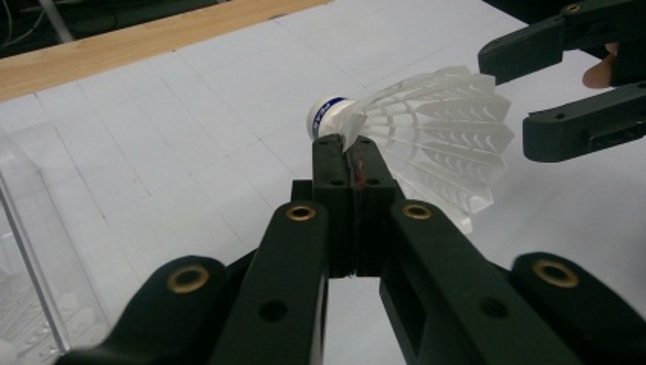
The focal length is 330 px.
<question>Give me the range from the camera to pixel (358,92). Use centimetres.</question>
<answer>Close to 31.4 cm.</answer>
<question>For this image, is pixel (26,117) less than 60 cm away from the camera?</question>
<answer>yes</answer>
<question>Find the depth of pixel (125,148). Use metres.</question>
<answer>Estimated at 0.246 m.</answer>
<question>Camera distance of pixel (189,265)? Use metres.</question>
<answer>Its depth is about 0.064 m.</answer>
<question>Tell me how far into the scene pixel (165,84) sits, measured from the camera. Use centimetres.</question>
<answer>Roughly 29.3 cm from the viewpoint.</answer>
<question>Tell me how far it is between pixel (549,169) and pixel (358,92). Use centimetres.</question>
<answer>Straight line: 17.8 cm.</answer>
